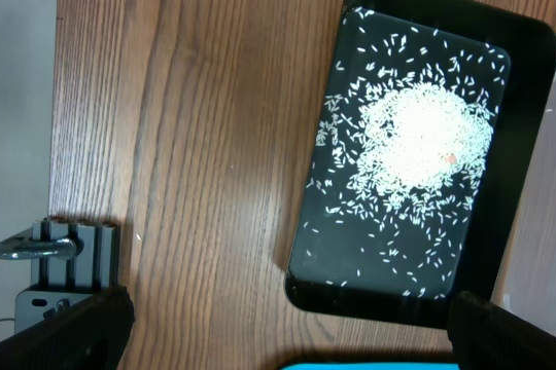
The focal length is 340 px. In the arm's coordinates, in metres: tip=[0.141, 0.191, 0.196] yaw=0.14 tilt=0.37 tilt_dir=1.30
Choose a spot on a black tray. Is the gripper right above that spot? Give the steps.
Black tray: at (346, 282)
Where the gripper would land: (255, 195)
Offset right in the picture ≈ 0.085 m
Offset up in the picture ≈ -0.083 m
Picture right, in the arm's axes = (cos(yaw), sin(yaw)) = (cos(0.14), sin(0.14)) = (0.990, 0.140)
Picture up, in the arm's axes = (-sin(yaw), cos(yaw)) = (-0.140, 0.990)
Move = offset right × picture right + offset up × picture up = 0.085 × (0.990, 0.140) + (-0.083) × (-0.140, 0.990) = (0.096, -0.070) m
New position = tip + move = (0.141, 0.191) + (0.096, -0.070) = (0.237, 0.121) m
Length of the move = √(0.096² + (-0.070)²) = 0.119 m
Lined up (within 0.02 m)? 0.119 ≥ 0.02, so no
